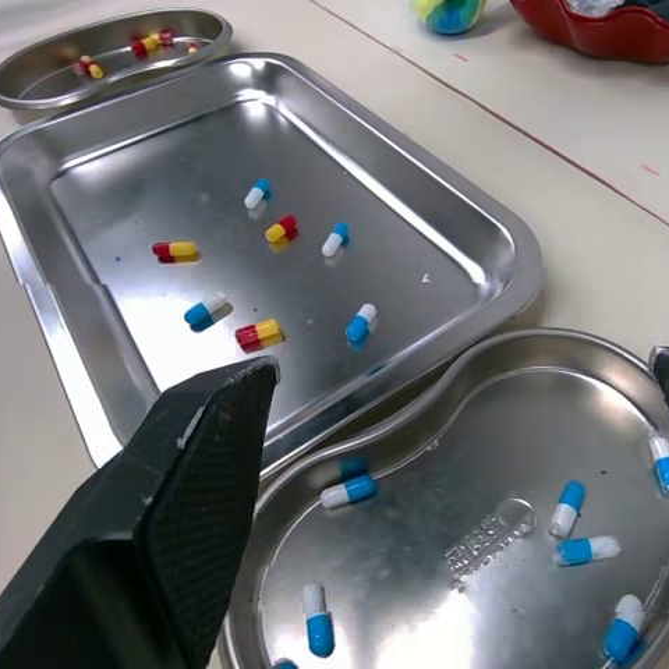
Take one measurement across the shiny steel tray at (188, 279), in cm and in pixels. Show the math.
True size ≈ 20.6 cm
Opposite edges: (46, 339), (450, 171)
Size in pixels = √((450 − 46)² + (339 − 171)²) = 438 px
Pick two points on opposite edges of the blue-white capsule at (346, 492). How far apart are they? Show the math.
True size ≈ 2.1 cm
Opposite edges: (321, 502), (376, 482)
Size in pixels = √((376 − 321)² + (502 − 482)²) = 59 px
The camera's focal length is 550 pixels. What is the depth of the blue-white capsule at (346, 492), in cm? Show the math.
Depth = focal length × true size ÷ size in pixels = 550 × 2.1 ÷ 59 = 19.6 cm
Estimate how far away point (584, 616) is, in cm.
17.3
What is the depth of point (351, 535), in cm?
18.9
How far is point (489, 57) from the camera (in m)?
0.41
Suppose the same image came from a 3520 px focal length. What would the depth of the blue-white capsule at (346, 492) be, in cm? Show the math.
Depth = focal length × true size ÷ size in pixels = 3520 × 2.1 ÷ 59 = 125.3 cm
